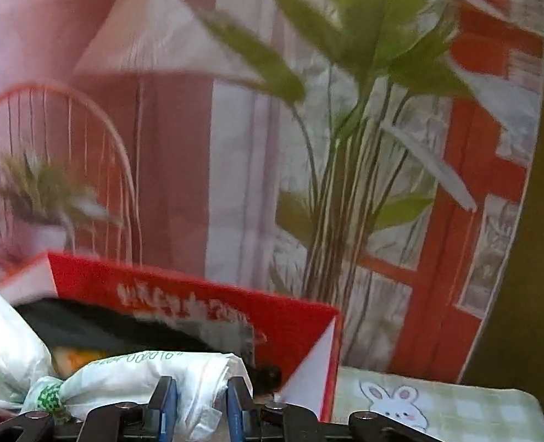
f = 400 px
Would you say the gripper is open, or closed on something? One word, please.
Closed
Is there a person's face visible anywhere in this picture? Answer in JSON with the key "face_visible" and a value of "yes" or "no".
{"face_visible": "no"}
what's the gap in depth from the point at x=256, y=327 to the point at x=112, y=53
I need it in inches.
6.3 inches
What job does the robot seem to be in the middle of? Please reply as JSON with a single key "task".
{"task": "moving a plastic-wrapped item into or out of a box"}
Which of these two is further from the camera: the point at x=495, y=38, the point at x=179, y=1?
The point at x=179, y=1
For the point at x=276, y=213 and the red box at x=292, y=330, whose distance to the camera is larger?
The point at x=276, y=213
